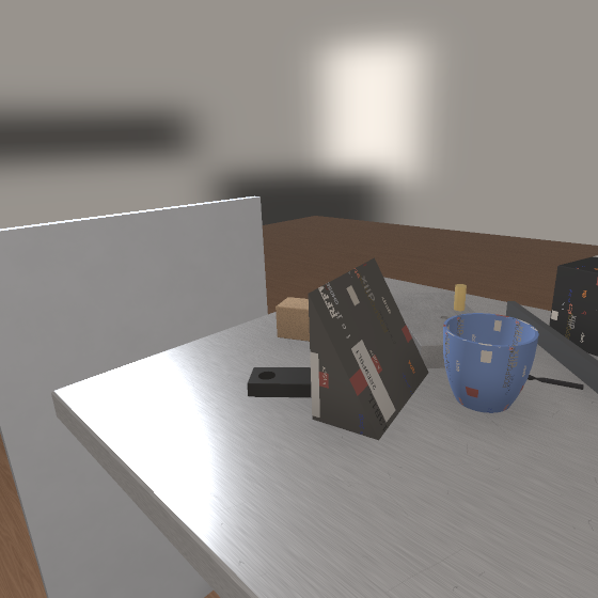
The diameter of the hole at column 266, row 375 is 1.6 cm.
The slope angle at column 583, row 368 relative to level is 90°.
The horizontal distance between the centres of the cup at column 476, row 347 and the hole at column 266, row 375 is 18.9 cm.
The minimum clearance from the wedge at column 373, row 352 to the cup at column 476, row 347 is 2.9 cm.
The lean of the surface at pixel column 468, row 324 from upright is 2°.
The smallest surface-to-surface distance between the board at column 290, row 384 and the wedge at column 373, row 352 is 1.1 cm.
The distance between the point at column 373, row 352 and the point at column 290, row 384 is 7.9 cm.
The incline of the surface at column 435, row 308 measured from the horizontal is 0°.
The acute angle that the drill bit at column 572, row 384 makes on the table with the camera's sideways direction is 29°.
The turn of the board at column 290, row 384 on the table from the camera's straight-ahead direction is 84°.
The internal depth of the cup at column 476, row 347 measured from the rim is 6.3 cm.
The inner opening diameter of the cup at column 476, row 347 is 6.7 cm.
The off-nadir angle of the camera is 72°.
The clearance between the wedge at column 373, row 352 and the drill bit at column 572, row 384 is 6.7 cm.
